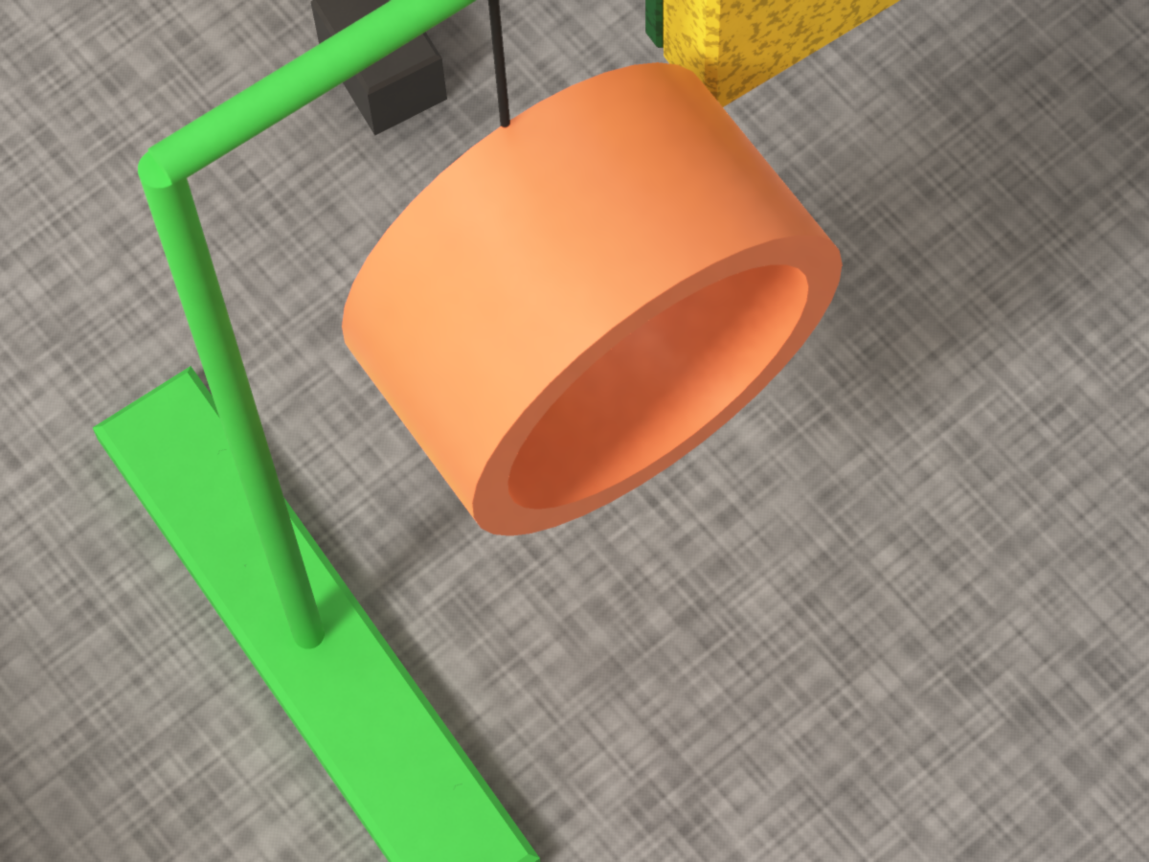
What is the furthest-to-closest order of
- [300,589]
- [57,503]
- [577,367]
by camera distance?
[57,503], [300,589], [577,367]

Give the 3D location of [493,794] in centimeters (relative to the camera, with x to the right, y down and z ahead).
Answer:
(-2.0, 8.9, 77.3)

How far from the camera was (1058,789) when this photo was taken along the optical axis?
78.0 centimetres

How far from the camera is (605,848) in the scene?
77.8 centimetres

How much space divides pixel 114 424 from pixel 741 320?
0.202 meters

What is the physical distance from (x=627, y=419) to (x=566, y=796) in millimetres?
133

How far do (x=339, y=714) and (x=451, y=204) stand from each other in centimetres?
19.8

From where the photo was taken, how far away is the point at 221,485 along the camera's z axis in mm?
804

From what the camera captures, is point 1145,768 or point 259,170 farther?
point 259,170

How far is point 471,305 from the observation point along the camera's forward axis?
2.030 ft

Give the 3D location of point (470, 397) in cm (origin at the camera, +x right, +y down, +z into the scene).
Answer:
(-2.0, -0.7, 62.2)

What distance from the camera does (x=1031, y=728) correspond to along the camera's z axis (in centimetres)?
78.7

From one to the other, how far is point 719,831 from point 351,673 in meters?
0.099

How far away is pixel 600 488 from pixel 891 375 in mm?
166

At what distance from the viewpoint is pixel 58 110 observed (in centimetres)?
86.0

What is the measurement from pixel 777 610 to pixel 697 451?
0.048 meters

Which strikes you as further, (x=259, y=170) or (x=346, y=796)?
(x=259, y=170)

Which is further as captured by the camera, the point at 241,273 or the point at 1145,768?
the point at 241,273

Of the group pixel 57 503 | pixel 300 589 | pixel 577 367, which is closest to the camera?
pixel 577 367

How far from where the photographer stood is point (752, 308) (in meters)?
0.679

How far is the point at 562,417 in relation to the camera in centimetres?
68.8

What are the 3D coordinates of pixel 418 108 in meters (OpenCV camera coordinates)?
(-0.042, -0.087, 0.853)

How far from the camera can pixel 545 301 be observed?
612mm
